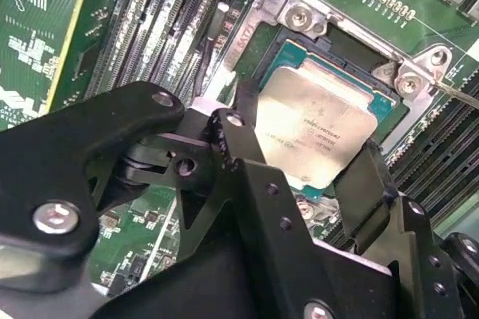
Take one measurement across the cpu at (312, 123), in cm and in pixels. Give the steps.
Physical size ≈ 4.2 cm
Edge pixels: (260, 92), (358, 151)
Size in the image = √((358 − 260)² + (151 − 92)²) = 114 px
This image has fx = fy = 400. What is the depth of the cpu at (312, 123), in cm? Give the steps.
Depth = focal length × physical size ÷ size in the image = 400 × 4.2 ÷ 114 = 14.7 cm
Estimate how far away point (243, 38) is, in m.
0.14
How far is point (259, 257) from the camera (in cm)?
7.0
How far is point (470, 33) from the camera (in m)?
0.14
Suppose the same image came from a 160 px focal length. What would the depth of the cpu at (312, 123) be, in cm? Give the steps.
Depth = focal length × physical size ÷ size in the image = 160 × 4.2 ÷ 114 = 5.9 cm
